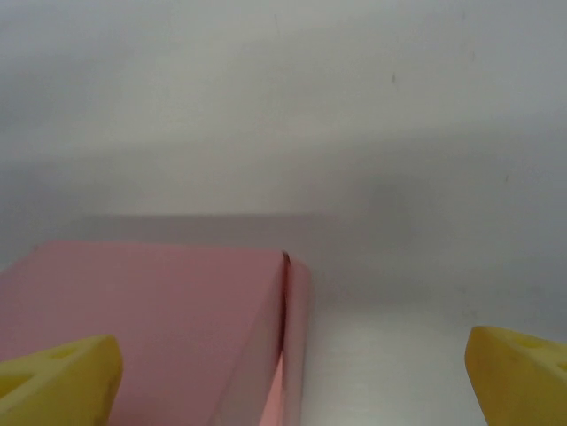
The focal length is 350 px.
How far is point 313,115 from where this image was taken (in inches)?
8.16

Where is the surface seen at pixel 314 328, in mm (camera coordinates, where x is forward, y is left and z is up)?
(179, -15, -60)

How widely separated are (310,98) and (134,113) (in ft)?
0.42

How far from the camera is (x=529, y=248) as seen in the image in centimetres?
16.2

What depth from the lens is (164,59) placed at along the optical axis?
9.78 inches

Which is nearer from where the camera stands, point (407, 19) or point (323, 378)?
point (323, 378)

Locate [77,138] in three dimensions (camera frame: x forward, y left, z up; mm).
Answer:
(253, 153, 55)

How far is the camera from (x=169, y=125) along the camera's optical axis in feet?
0.77

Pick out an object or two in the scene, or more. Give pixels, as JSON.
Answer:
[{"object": "box", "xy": [142, 328]}]

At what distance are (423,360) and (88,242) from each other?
204mm

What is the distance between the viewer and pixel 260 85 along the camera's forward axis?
0.22 metres

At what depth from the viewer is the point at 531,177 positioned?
16.9 centimetres

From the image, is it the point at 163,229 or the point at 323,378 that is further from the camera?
the point at 163,229

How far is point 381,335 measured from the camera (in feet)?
0.56

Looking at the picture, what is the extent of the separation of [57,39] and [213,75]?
0.16 meters

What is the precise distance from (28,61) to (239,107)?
20.5cm

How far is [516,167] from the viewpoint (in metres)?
0.17

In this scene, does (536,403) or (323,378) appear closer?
(536,403)
